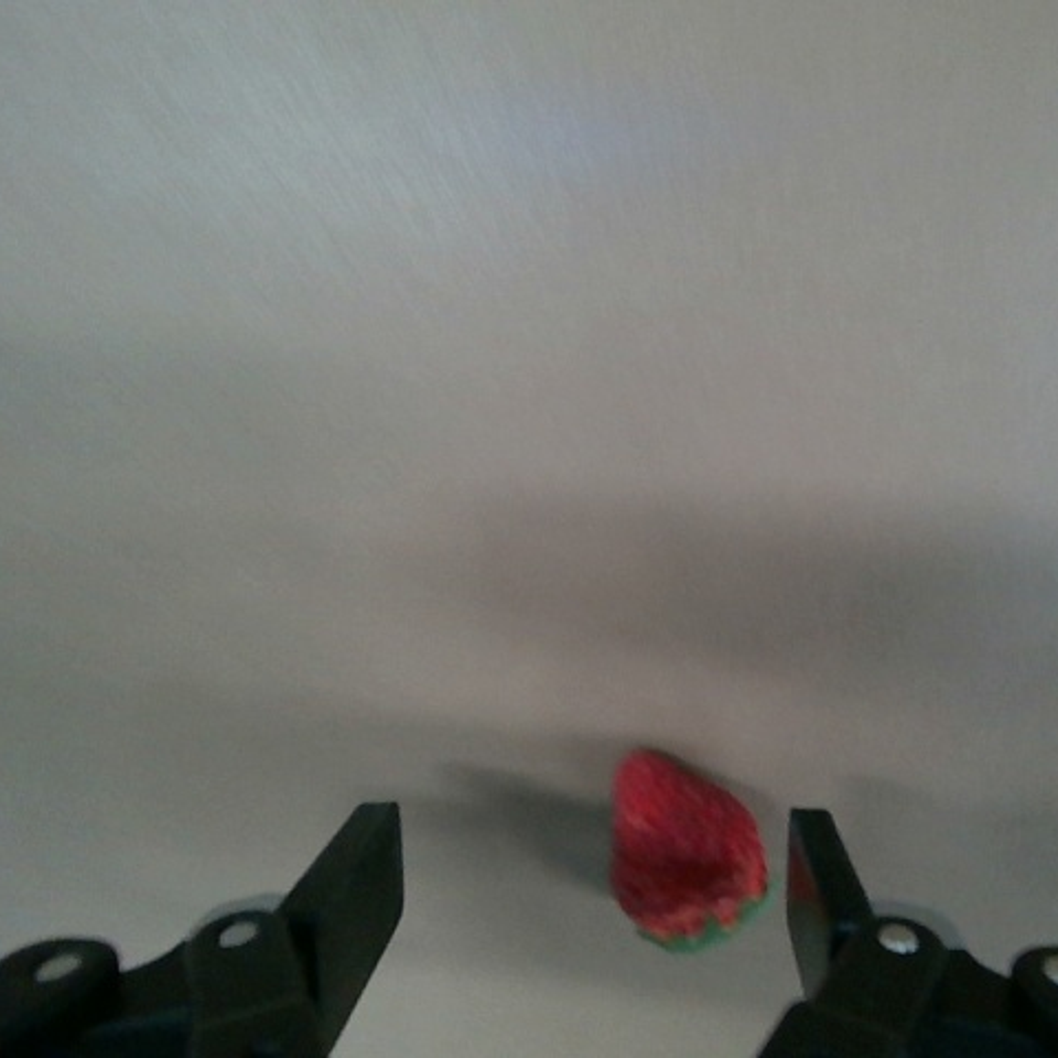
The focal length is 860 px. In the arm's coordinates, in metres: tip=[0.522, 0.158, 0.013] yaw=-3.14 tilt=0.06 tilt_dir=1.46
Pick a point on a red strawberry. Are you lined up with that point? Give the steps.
Red strawberry: pixel (686, 847)
Going straight down, the gripper lands at: (603, 813)
Error right in the picture: about 0.017 m
Error up in the picture: about -0.001 m
Picture right, in the arm's axes = (cos(yaw), sin(yaw)) = (cos(-3.14), sin(-3.14)) = (-1.000, -0.002)
Picture up, in the arm's axes = (-sin(yaw), cos(yaw)) = (0.002, -1.000)
Move = error right * picture right + error up * picture up = 0.017 * (-1.000, -0.002) + (-0.001) * (0.002, -1.000) = (-0.017, 0.001) m
Target = tip + move = (0.522, 0.158) + (-0.017, 0.001) = (0.505, 0.159) m
Length of the move = sqrt((-0.017)^2 + 0.001^2) = 0.017 m
Lined up (within 0.02 m)? 0.017 < 0.02, so yes
